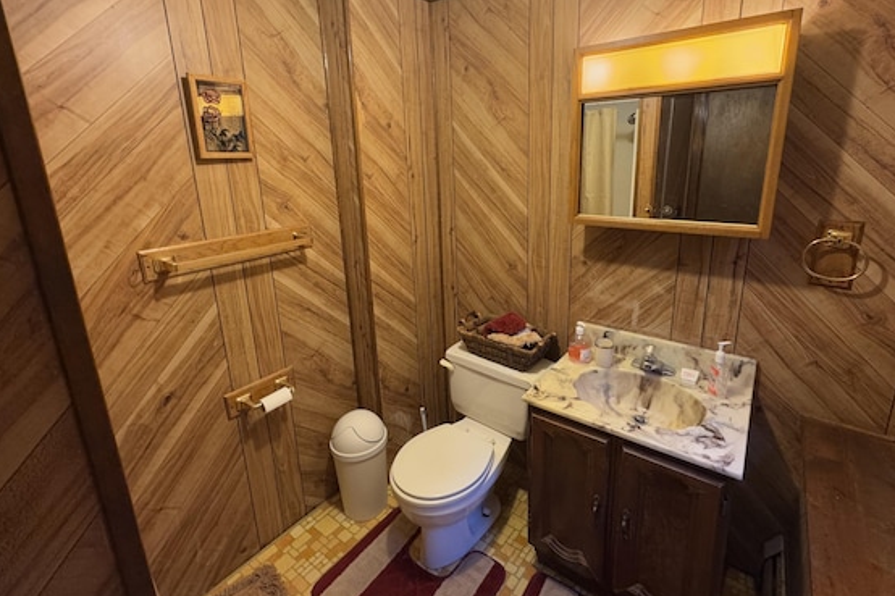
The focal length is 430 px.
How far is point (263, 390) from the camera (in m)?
1.687
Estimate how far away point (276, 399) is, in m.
1.694
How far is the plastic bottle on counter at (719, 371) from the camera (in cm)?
150.4
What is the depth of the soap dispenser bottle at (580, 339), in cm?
175.7
